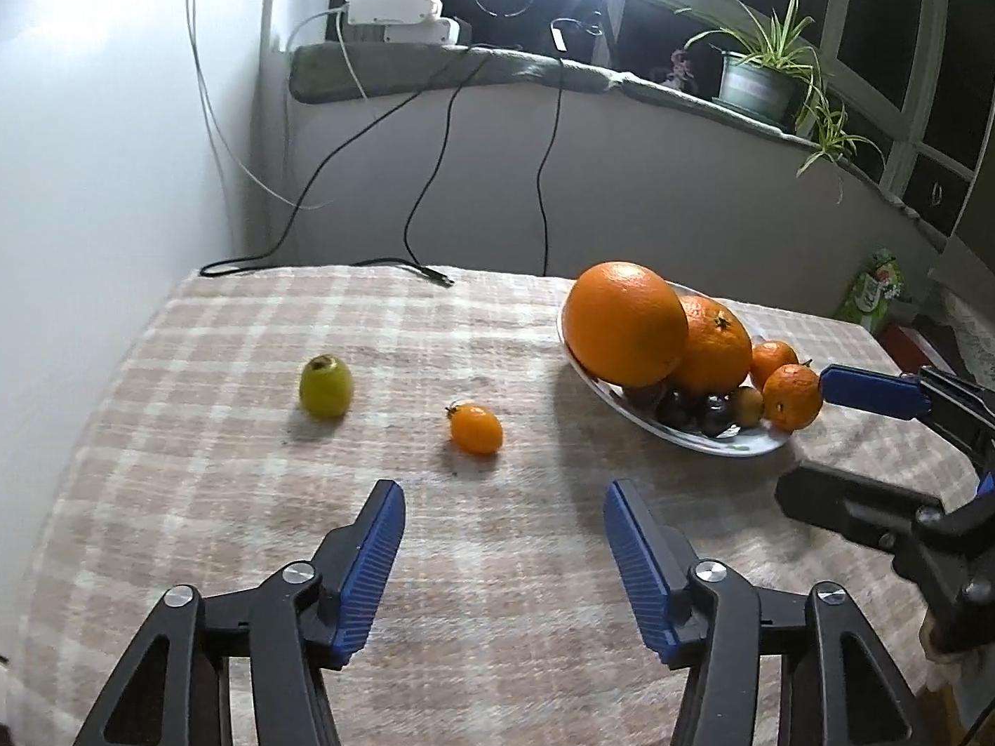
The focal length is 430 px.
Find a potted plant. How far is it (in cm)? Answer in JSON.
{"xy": [768, 83], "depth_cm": 51.0}
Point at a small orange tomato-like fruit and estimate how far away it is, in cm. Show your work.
Location: (476, 431)
Edges: (450, 428), (502, 428)
Size in pixels = 502 - 450 = 52 px
True size ≈ 2.7 cm
Depth = focal length × true size / size in pixels = 430 × 2.7 / 52 = 22.3 cm
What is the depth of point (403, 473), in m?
0.210
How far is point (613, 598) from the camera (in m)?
0.171
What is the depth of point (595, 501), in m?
0.214
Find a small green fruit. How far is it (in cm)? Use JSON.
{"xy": [328, 380], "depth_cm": 21.6}
